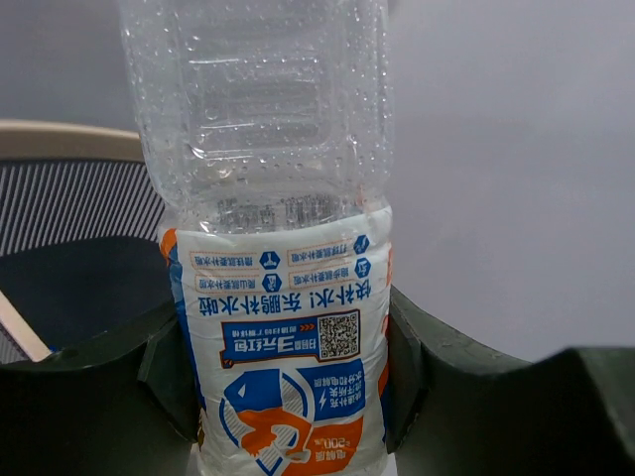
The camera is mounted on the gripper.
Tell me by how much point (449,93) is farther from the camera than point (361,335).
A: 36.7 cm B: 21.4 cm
A

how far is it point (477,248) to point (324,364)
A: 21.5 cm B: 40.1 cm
B

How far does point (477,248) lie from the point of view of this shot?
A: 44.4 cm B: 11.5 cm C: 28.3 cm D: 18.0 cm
A

